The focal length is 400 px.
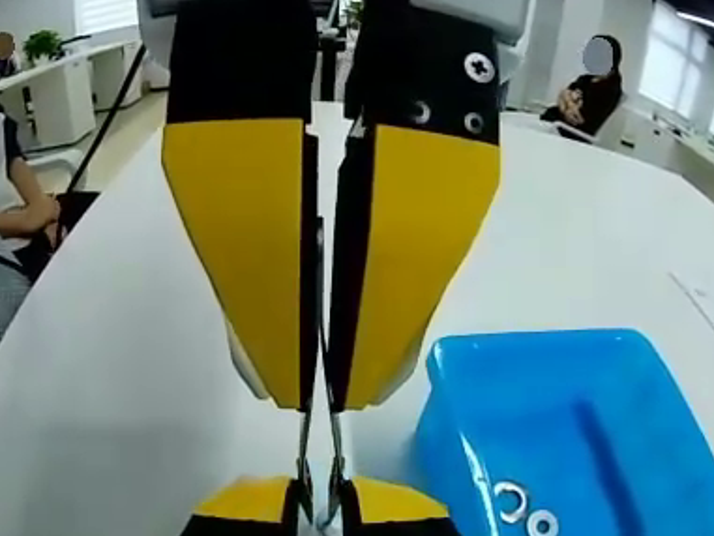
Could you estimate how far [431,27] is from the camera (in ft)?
0.182

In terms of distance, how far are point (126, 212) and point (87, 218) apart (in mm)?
38

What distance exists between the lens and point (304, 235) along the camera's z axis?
57mm

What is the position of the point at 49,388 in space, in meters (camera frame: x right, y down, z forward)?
(-0.154, 0.058, 0.149)

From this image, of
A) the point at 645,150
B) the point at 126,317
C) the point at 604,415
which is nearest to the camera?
the point at 604,415

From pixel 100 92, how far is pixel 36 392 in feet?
14.078

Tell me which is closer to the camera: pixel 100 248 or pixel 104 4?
pixel 100 248

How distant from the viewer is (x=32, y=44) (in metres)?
2.170

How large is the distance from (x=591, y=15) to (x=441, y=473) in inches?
176.19

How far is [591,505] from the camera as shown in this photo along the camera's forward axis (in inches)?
5.28

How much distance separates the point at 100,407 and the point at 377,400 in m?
0.154

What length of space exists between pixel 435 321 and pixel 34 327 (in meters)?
0.243

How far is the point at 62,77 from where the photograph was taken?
88.10 inches

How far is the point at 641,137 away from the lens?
249.5cm

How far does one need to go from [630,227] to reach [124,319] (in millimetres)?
510

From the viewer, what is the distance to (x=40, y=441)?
0.412 feet

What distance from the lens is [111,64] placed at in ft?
9.908

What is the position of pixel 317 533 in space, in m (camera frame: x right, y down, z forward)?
(-0.013, 0.098, 0.123)

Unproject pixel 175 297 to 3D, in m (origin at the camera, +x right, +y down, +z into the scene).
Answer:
(-0.107, 0.016, 0.216)

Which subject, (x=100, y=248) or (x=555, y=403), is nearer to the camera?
(x=555, y=403)

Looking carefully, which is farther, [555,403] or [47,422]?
[555,403]

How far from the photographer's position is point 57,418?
5.42 inches

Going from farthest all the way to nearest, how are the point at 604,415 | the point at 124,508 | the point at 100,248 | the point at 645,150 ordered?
the point at 645,150 > the point at 100,248 > the point at 604,415 > the point at 124,508
